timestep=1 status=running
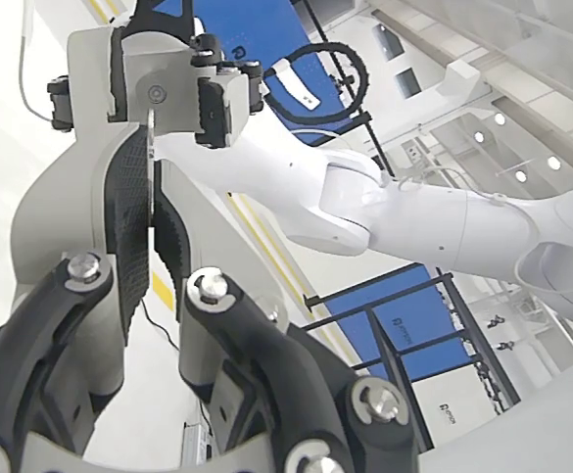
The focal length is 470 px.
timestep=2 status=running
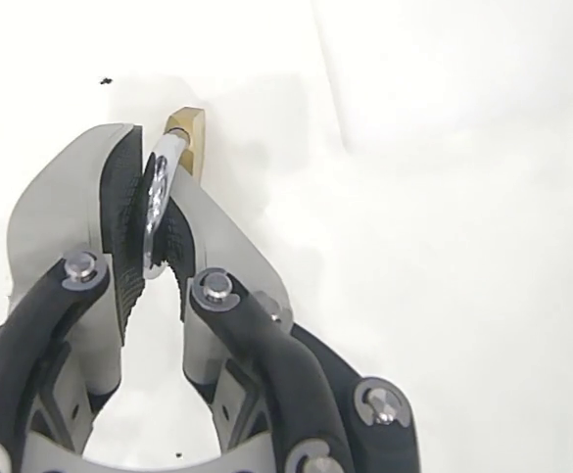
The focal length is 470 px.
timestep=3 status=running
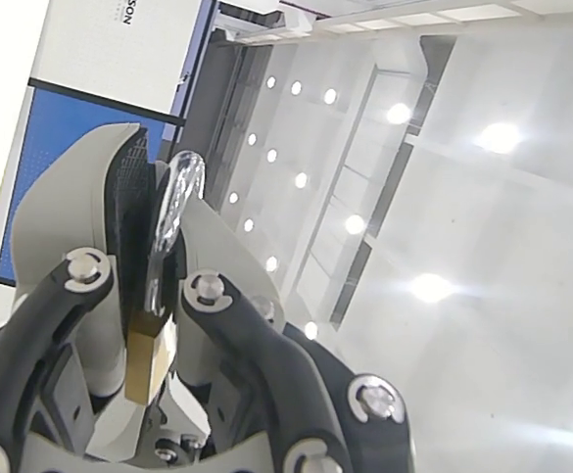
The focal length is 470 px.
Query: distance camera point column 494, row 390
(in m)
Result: about 5.04 meters
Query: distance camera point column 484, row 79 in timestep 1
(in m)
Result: about 6.81 meters
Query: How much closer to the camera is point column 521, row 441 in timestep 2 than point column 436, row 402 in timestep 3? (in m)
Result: 5.24 meters
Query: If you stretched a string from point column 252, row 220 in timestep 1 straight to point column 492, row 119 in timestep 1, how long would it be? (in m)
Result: about 4.55 meters
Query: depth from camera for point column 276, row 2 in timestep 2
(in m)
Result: about 0.15 meters
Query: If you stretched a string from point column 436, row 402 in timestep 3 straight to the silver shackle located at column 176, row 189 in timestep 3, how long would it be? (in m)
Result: about 5.79 meters
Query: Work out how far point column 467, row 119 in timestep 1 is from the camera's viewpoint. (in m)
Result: about 7.02 meters
